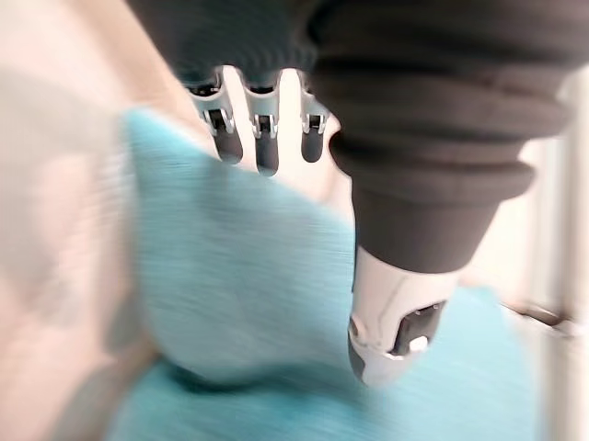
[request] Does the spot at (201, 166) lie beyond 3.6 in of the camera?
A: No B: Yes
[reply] B
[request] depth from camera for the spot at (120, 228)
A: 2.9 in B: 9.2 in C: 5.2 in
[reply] C
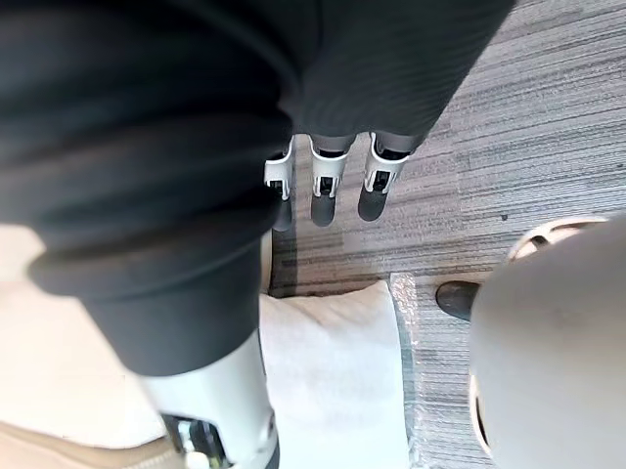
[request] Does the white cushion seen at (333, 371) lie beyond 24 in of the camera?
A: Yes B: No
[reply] B
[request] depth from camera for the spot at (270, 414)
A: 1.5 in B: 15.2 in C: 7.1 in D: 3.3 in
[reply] D
